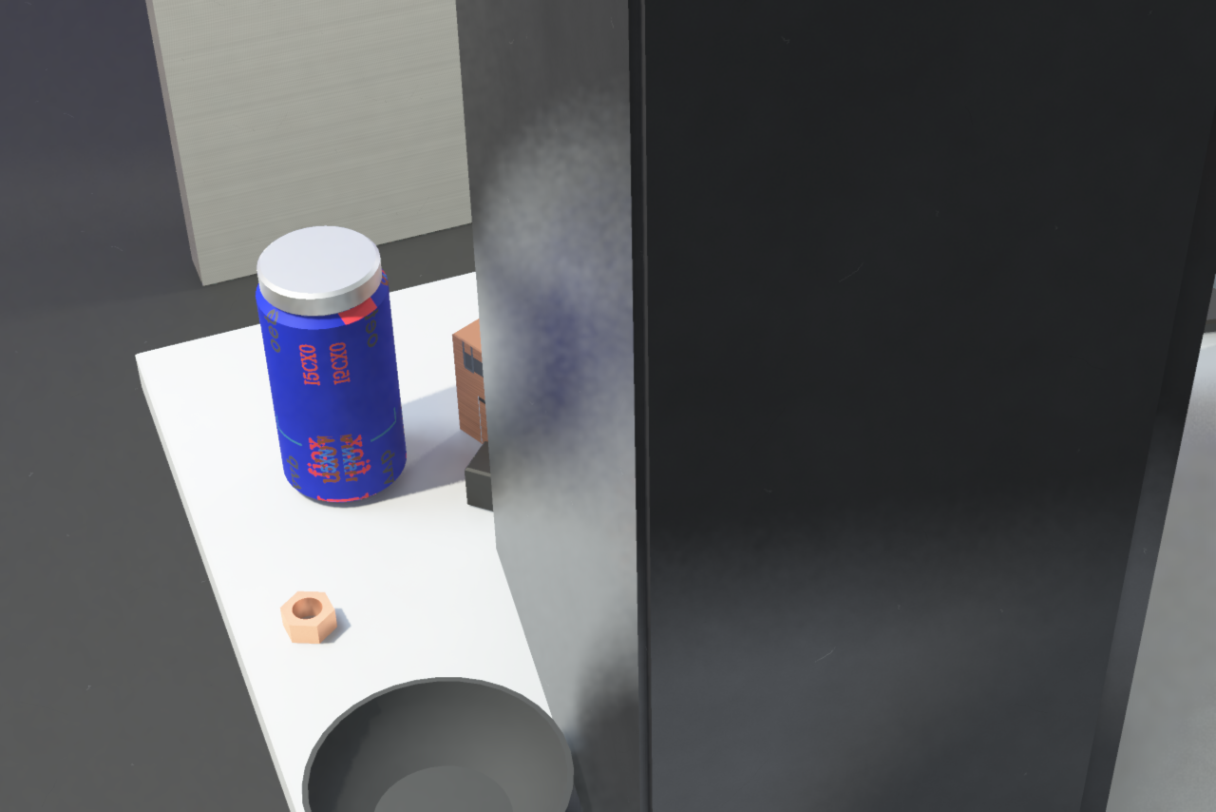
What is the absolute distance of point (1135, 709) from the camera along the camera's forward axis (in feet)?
3.493

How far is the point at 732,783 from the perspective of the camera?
0.856m

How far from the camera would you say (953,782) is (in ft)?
2.936

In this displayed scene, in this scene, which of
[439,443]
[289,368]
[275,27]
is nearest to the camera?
[289,368]

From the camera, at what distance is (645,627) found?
79.3cm

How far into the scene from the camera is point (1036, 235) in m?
0.715

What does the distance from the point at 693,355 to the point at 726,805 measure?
241mm

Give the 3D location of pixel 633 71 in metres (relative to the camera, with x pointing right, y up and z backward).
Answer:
(0.008, 0.102, -0.638)

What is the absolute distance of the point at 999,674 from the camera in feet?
2.815

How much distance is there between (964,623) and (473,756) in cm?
30.7

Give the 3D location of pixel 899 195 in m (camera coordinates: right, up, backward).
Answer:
(0.096, 0.069, -0.688)

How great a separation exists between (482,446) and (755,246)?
52.3 centimetres

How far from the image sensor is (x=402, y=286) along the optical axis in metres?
2.706

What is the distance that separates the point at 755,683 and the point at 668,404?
15.4 cm

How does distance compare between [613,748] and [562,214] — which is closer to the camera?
[562,214]

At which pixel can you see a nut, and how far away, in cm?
[308,608], 112.4 cm

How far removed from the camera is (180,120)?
8.375ft

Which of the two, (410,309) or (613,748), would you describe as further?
(410,309)
